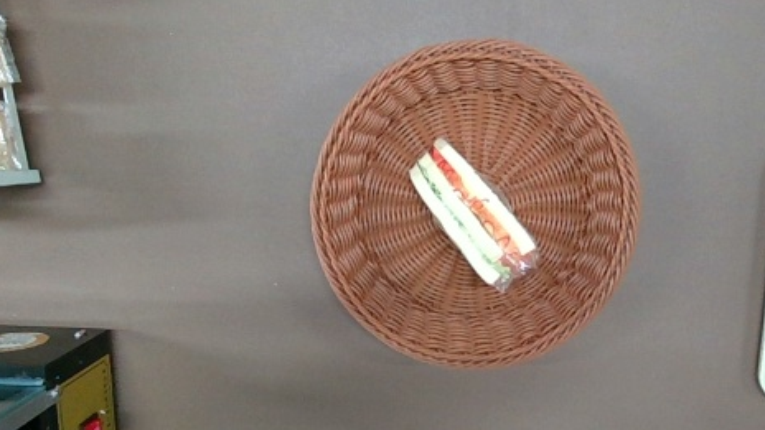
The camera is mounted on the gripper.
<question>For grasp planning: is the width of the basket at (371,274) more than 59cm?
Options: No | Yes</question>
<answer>No</answer>
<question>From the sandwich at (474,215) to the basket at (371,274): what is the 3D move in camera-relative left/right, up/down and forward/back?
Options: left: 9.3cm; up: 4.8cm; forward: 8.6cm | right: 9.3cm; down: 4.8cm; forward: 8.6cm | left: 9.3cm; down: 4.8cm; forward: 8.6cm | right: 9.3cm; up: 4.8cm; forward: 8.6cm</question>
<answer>left: 9.3cm; down: 4.8cm; forward: 8.6cm</answer>
